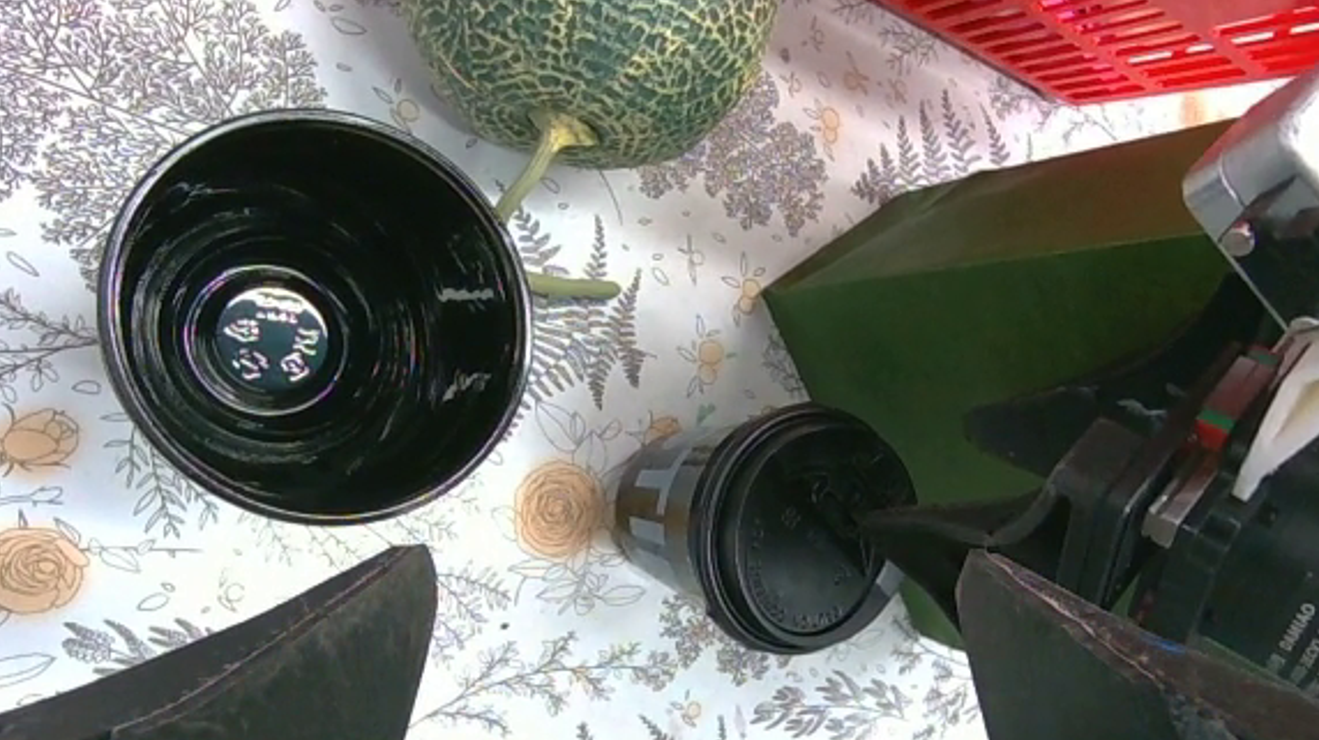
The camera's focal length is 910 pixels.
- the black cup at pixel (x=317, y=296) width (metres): 0.087
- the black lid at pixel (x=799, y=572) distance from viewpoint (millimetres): 306
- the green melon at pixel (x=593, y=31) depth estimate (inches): 9.7
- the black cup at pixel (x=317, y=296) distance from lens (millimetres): 272
